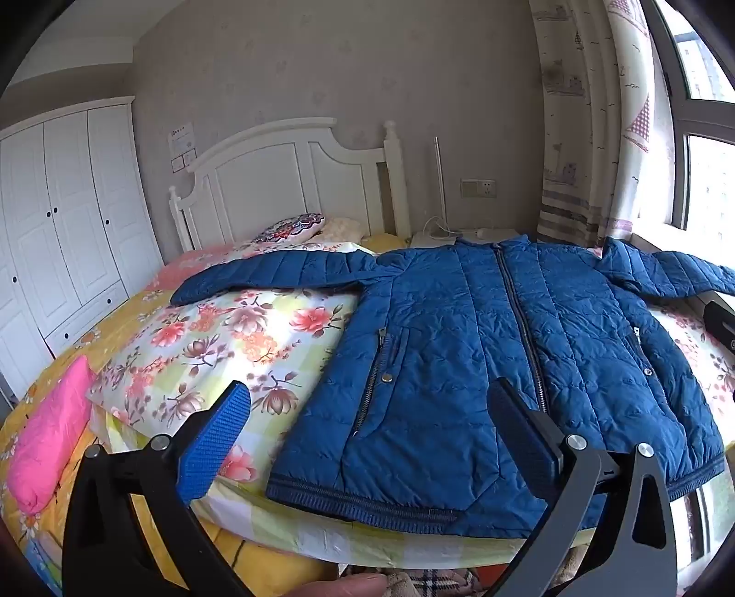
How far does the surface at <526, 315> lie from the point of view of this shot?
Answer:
I'd estimate 37.9 cm.
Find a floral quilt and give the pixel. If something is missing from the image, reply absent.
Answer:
<221, 335>
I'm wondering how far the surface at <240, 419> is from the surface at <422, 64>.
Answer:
Somewhere around 150.7 cm.
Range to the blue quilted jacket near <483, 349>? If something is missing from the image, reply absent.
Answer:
Roughly 33.5 cm from the viewpoint.
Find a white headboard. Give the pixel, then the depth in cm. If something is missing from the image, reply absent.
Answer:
<285, 179>, 136.8 cm
